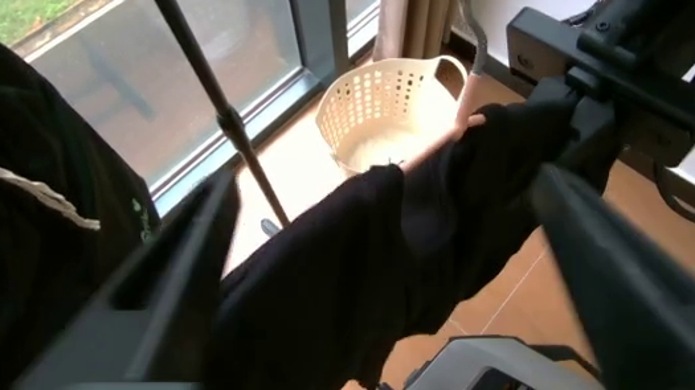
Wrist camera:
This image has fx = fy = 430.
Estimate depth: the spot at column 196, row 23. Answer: approximately 1.191 m
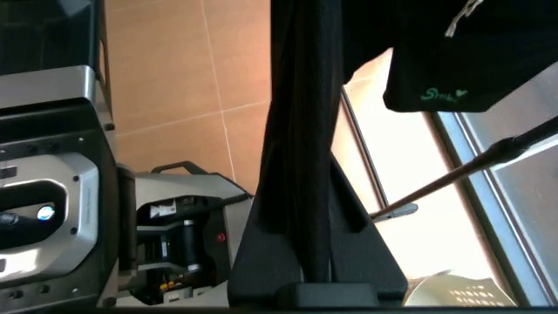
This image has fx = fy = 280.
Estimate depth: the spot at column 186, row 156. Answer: approximately 1.298 m
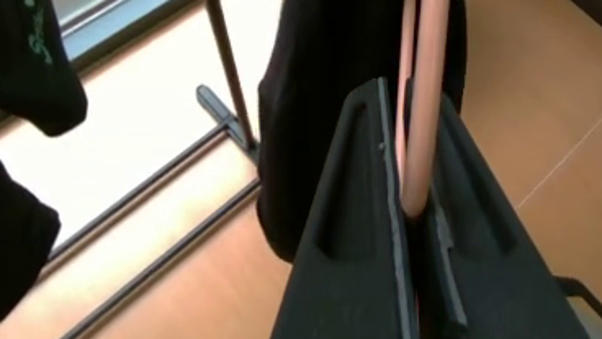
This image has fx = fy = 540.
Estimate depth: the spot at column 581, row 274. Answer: approximately 1.190 m
